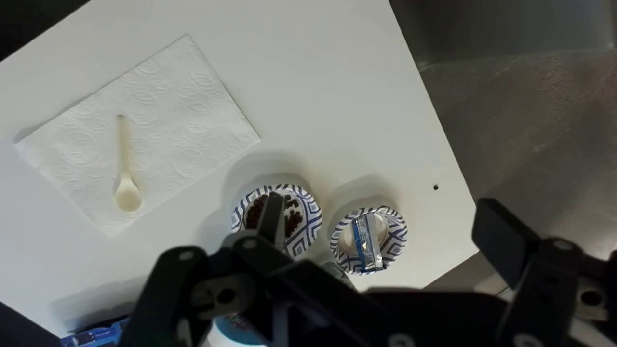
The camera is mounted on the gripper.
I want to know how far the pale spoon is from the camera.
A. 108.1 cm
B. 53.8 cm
B. 53.8 cm
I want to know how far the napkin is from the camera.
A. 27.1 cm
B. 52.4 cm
B. 52.4 cm
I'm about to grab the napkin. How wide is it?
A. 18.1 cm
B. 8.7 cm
A. 18.1 cm
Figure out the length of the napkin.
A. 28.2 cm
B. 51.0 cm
A. 28.2 cm
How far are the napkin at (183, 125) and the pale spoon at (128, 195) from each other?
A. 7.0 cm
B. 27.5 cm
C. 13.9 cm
C. 13.9 cm
